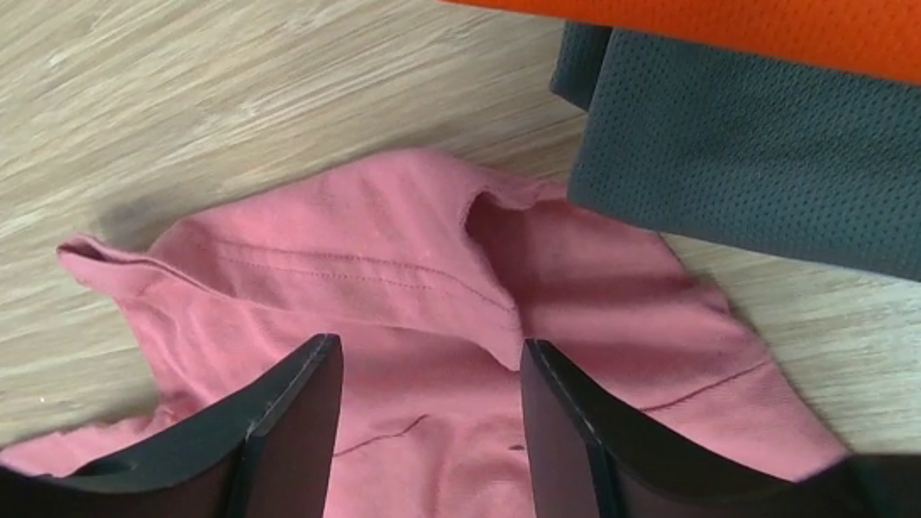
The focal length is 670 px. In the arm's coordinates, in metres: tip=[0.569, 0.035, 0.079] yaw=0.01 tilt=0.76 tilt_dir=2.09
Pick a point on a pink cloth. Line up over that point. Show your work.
Pink cloth: at (434, 259)
Spot straight below the gripper: (492, 302)
Offset right in the image: about -0.020 m
Offset up in the image: about 0.009 m
Image right, in the arm's axes = (cos(yaw), sin(yaw)) = (cos(0.01), sin(0.01)) = (1.000, 0.010)
Image up, in the arm's axes = (-sin(yaw), cos(yaw)) = (-0.010, 1.000)
Move = offset right * image right + offset up * image up = -0.020 * (1.000, 0.010) + 0.009 * (-0.010, 1.000) = (-0.020, 0.009) m
Target = tip + move = (0.569, 0.035) + (-0.020, 0.009) = (0.549, 0.044) m
Distance to move = sqrt((-0.020)^2 + 0.009^2) = 0.022 m
Lined up before moving (within 0.02 m)? 0.022 >= 0.02, so no
